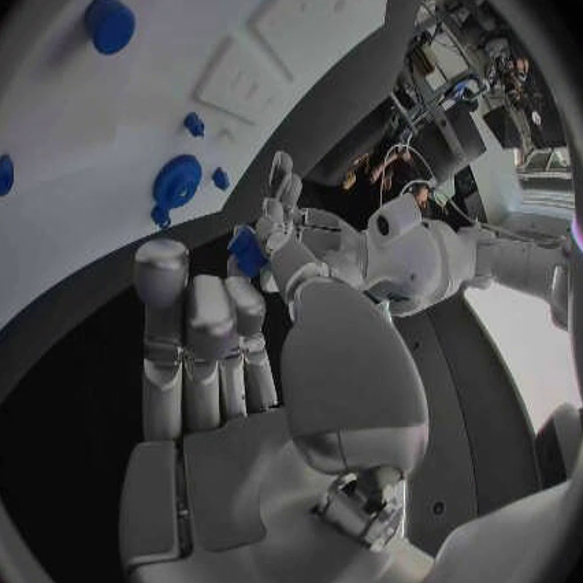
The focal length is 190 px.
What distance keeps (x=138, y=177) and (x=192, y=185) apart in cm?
6.3

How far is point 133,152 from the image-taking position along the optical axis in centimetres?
10.1

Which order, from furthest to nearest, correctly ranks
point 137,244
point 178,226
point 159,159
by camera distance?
1. point 178,226
2. point 137,244
3. point 159,159

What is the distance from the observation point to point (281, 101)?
0.650 feet

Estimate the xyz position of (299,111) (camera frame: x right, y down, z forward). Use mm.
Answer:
(17, -239, 253)

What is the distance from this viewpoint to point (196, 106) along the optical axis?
0.119 metres

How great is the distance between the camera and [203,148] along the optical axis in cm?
17.1

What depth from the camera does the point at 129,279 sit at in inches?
9.31

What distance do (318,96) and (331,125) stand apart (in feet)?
0.564

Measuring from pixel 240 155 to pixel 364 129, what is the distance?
1.204 meters

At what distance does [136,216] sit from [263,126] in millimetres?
193

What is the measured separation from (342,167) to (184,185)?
1465 mm

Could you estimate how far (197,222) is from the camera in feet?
1.009

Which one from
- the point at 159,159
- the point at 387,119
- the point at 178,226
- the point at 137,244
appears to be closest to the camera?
the point at 159,159

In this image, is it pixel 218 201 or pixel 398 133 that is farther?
pixel 398 133

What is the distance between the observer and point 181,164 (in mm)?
151

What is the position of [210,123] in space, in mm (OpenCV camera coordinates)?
(-80, -140, 150)

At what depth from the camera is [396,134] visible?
107.8 cm

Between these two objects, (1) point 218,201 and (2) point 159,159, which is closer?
(2) point 159,159

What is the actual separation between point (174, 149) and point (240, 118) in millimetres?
81

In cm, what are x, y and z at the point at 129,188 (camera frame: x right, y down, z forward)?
(-15.0, -8.1, 12.2)

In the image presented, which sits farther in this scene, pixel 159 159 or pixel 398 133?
pixel 398 133

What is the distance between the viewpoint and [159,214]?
177mm
